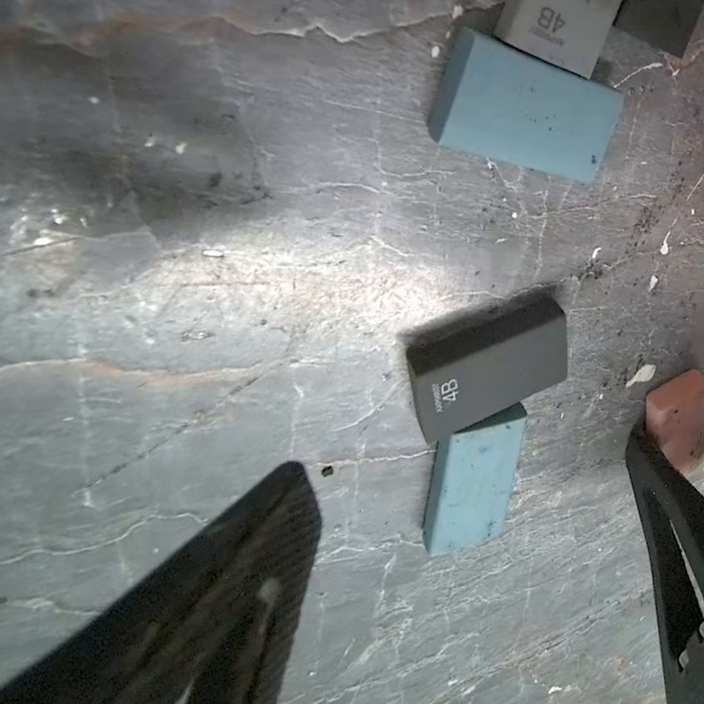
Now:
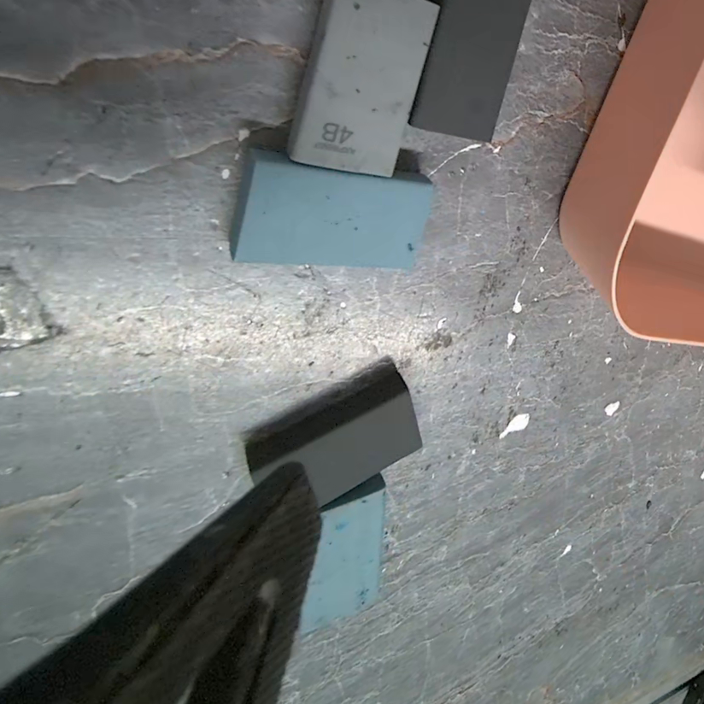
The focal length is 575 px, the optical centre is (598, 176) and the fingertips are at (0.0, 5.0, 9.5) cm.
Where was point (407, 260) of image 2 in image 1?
[589, 174]
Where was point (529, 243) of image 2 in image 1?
[686, 180]
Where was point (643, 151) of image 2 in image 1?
out of view
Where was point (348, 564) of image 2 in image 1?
[484, 491]
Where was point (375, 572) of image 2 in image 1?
[504, 504]
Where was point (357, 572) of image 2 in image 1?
[490, 500]
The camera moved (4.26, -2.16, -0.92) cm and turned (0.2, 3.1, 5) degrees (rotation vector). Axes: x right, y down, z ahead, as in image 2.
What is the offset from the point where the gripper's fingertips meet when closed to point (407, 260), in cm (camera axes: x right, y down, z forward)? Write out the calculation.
Same point in image 1: (589, 174)
Lens distortion: small
Without the rotation = (589, 174) rotated by (-0.2, -3.1, -5) degrees = (558, 178)
Shift in x = 558 - 407 = 151 px
Pixels from centre = 558 - 598 = -40 px
Depth = (focal length × move right - pixels from centre × move ahead) / shift = (575 × 4.26 - (-40) × (-0.92)) / 151 = (2449.5 - 36.8) / 151 = 2412.7 / 151 = 16.0 cm
Right of the camera = (x - centre x) × depth / focal length = (407 - 598) × 16.0 / 575 = -5.3 cm
Down from the camera = (y - centre y) × depth / focal length = (260 - 176) × 16.0 / 575 = 2.3 cm
From the fingertips = (right, down, depth) - fingertips = (-5.3, 2.3, 16.0) - (0.0, 5.0, 9.5) = (-5.3, -2.7, 6.5) cm
Between the fingers? no
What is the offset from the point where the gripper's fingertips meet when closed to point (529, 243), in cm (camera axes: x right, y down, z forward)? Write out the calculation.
Same point in image 1: (686, 180)
Lens distortion: small
Without the rotation = (686, 180) rotated by (-0.2, -3.1, -5) degrees = (655, 176)
Shift in x = 655 - 529 = 126 px
Pixels from centre = 655 - 598 = 57 px
Depth = (focal length × move right - pixels from centre × move ahead) / shift = (575 × 4.26 - 57 × (-0.92)) / 126 = (2449.5 - (-52.44)) / 126 = 2501.94 / 126 = 19.9 cm
Right of the camera ≈ -2.4 cm
Down from the camera ≈ 2.1 cm
From the fingertips = (right, down, depth) - fingertips = (-2.4, 2.1, 19.9) - (0.0, 5.0, 9.5) = (-2.4, -2.9, 10.4) cm
Between the fingers? no
